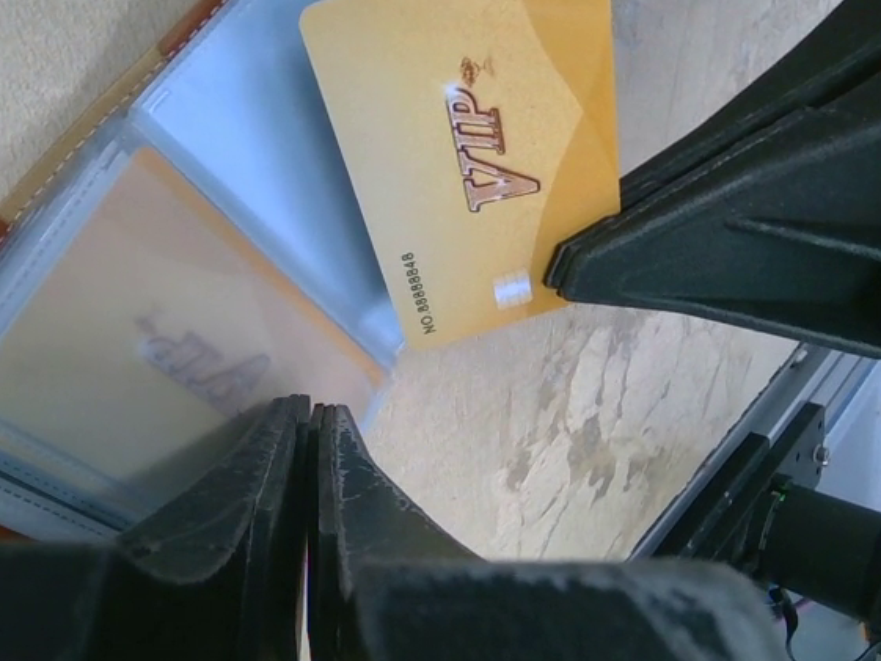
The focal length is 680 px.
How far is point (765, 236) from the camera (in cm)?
14.5
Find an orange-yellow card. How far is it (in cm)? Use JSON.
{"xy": [462, 51], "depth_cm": 12.7}
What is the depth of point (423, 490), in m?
0.219
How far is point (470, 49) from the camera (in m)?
0.127
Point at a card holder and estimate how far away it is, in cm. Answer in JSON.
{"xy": [55, 451], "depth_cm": 12.8}
